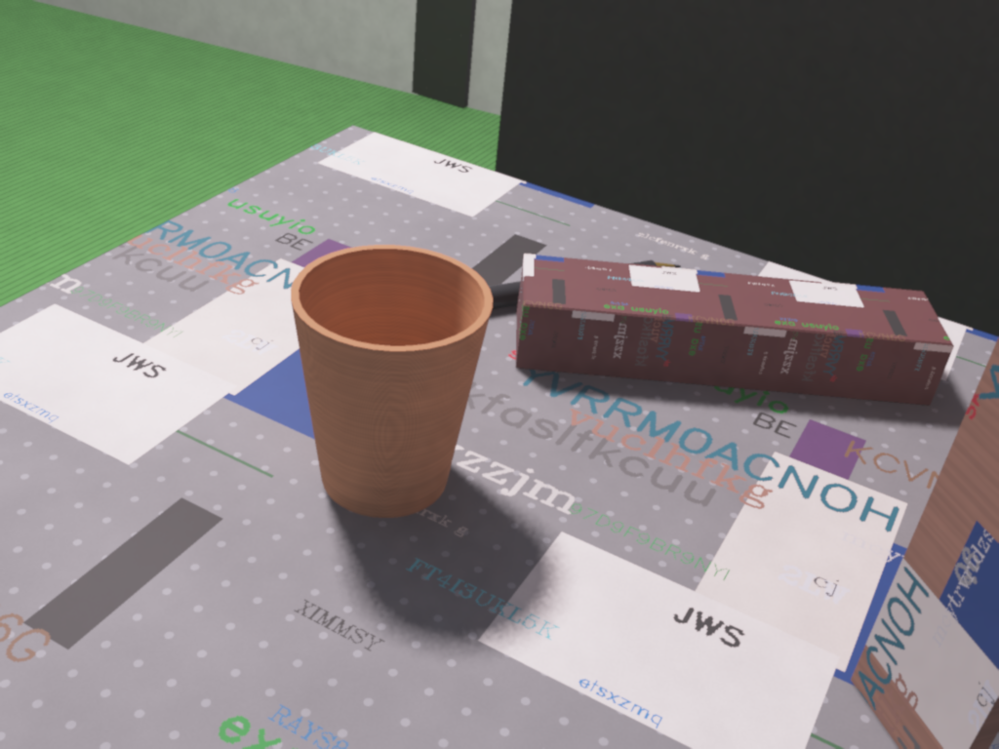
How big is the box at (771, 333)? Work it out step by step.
Real span ≈ 20.7 cm
Opposite edges: (517, 310), (951, 350)
Span in the image = √((951 - 517)² + (350 - 310)²) = 436 px
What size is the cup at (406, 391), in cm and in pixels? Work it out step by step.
Real span ≈ 10.6 cm
Opposite edges: (382, 245), (426, 507)
Span in the image = √((426 - 382)² + (507 - 245)²) = 266 px
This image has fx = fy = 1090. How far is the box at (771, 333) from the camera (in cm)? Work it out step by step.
Distance = focal length · real span / span in the image = 1090 · 20.7 / 436 = 51.8 cm
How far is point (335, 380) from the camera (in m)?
0.39
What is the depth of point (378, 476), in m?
0.42
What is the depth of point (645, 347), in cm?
52.1
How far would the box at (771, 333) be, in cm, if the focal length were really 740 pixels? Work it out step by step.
Distance = focal length · real span / span in the image = 740 · 20.7 / 436 = 35.1 cm
